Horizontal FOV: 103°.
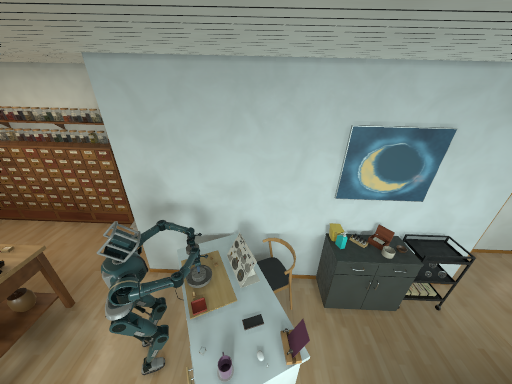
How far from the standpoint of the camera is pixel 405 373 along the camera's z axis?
6.201ft

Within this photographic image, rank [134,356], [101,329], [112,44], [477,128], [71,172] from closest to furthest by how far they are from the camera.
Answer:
[112,44] → [477,128] → [134,356] → [101,329] → [71,172]

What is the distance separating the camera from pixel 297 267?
270.6 cm

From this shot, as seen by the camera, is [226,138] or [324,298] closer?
[226,138]

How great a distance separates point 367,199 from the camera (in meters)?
2.153

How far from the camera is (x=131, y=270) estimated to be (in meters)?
1.382

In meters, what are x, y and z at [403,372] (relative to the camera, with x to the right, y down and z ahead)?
(1.380, 1.689, 1.896)

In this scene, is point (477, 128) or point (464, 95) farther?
point (477, 128)

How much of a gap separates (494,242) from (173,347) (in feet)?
15.803

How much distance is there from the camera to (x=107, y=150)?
3024 millimetres

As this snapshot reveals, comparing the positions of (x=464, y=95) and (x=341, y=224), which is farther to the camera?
(x=341, y=224)

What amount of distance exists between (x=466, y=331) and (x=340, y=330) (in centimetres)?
139.4

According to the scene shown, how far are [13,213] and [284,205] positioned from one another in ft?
16.116

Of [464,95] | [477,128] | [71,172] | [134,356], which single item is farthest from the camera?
[71,172]

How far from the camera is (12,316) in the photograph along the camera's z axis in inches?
80.59

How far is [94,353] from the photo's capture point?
1.975m

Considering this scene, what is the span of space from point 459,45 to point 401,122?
83.9 centimetres

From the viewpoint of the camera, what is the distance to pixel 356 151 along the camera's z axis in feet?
6.279

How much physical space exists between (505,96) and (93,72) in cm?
344.2

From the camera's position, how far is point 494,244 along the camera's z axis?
10.602 ft

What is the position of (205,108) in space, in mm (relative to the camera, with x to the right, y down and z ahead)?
(-450, -743, 1805)

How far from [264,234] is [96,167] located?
284.6 centimetres

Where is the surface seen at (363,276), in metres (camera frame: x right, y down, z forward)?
(1.119, 0.880, 2.110)
